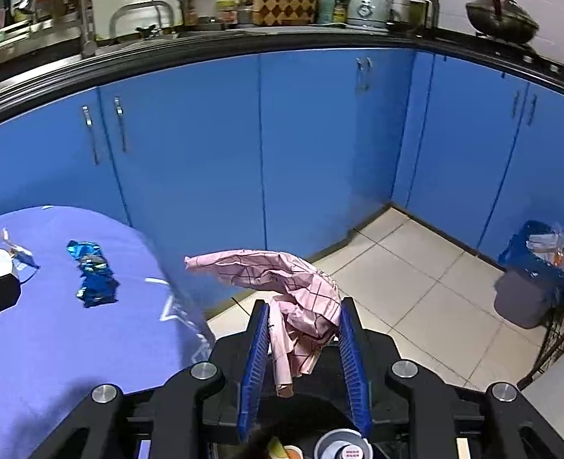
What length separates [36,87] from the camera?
418 mm

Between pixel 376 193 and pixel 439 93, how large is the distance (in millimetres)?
482

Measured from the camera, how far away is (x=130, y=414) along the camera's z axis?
0.220 feet

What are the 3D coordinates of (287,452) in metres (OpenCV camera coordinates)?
(0.003, 0.332, 0.415)

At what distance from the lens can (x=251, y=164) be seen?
2.710 ft

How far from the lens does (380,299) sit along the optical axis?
1.061m

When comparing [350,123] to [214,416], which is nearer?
[214,416]

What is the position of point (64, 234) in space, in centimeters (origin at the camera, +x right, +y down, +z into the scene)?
(-29.7, 0.8, 38.4)

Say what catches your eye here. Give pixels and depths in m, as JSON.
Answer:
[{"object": "crumpled pink checked paper", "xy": [298, 295], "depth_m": 0.116}, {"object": "counter", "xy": [34, 343], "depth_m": 0.244}]

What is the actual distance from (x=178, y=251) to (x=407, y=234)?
951 mm

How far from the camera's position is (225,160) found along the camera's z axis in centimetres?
76.7

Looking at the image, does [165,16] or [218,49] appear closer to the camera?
[218,49]

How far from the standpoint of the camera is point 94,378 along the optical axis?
227 millimetres

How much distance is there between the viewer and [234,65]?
25.77 inches

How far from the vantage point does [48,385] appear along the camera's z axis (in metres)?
0.212

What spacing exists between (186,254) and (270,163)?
1.051 feet

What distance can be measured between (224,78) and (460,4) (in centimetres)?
137.3

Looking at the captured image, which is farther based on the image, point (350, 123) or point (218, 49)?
point (350, 123)
